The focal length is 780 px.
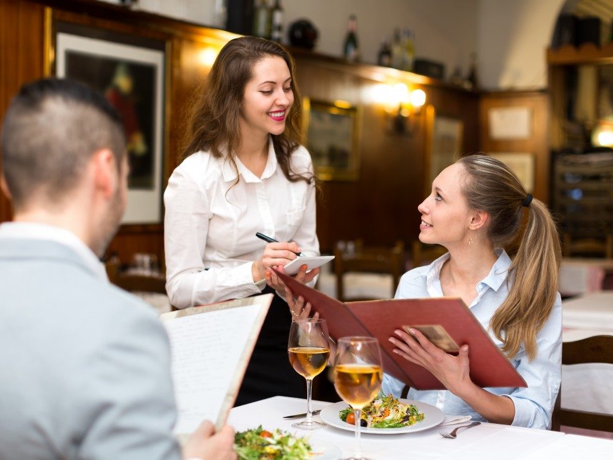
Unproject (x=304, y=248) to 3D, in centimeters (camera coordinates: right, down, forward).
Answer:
(-1, 6, 252)

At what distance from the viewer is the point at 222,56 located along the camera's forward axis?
7.66 feet

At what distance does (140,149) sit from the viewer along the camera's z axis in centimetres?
516

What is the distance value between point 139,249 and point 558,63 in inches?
227

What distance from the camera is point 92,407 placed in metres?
0.85

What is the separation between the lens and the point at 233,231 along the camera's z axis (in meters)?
2.28

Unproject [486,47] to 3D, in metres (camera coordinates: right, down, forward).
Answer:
(2.21, -2.24, 9.52)

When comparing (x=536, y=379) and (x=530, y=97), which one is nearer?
(x=536, y=379)

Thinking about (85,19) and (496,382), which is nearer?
(496,382)

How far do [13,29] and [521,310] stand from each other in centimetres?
351

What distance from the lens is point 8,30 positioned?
14.2ft

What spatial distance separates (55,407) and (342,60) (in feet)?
20.6

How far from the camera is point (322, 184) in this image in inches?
102

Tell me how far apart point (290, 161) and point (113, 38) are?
2.82m

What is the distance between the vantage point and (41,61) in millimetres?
4517

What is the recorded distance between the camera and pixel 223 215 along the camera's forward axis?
225 cm

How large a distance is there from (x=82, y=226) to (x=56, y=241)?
0.04 meters

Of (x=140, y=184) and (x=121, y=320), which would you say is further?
(x=140, y=184)

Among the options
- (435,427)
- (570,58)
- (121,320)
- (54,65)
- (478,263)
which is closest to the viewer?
(121,320)

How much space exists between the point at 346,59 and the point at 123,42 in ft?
8.23

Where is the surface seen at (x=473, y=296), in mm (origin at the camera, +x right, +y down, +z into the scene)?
(457, 183, 2123)

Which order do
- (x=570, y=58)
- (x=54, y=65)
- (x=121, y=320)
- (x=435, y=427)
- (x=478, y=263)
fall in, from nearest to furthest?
(x=121, y=320), (x=435, y=427), (x=478, y=263), (x=54, y=65), (x=570, y=58)

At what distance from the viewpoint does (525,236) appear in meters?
2.07
